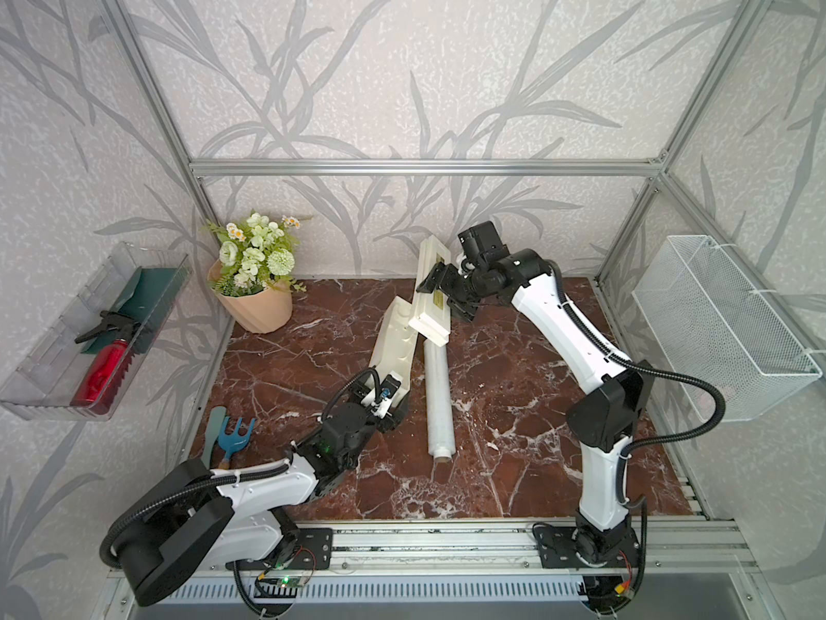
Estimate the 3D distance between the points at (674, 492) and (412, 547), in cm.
57.7
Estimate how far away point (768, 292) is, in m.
0.693
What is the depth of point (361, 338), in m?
1.088
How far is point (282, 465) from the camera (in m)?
0.569
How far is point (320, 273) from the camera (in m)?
1.263
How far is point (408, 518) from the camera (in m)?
0.792
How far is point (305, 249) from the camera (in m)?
1.191
